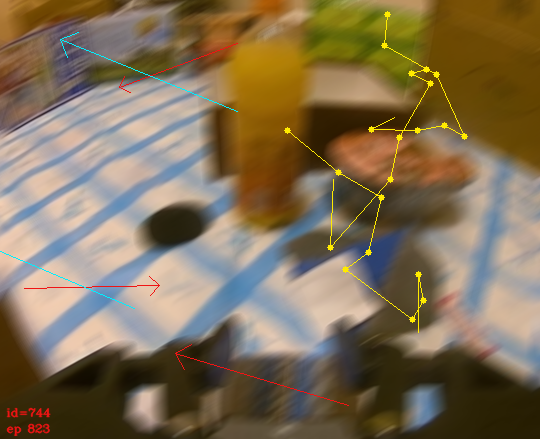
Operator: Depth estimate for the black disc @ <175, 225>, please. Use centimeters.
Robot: Close to 42.2 centimeters.
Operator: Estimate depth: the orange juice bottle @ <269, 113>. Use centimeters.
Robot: Roughly 33.5 centimeters.
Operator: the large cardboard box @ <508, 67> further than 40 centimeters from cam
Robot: Yes
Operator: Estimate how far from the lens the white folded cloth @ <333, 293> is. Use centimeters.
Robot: It's roughly 33.8 centimeters from the lens.
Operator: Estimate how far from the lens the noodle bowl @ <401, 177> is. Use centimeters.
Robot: Approximately 38.3 centimeters.
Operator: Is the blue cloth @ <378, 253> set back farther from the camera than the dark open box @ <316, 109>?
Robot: No
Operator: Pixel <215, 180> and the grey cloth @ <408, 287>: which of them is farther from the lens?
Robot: Pixel <215, 180> sits farther back.
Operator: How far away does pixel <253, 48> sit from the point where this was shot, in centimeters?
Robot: Looks like 30.5 centimeters.
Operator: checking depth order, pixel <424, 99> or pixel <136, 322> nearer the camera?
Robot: Pixel <136, 322>, by the look of it.
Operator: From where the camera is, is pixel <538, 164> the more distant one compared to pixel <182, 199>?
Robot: Yes
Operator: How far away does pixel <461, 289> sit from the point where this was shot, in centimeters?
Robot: Estimated at 36.6 centimeters.
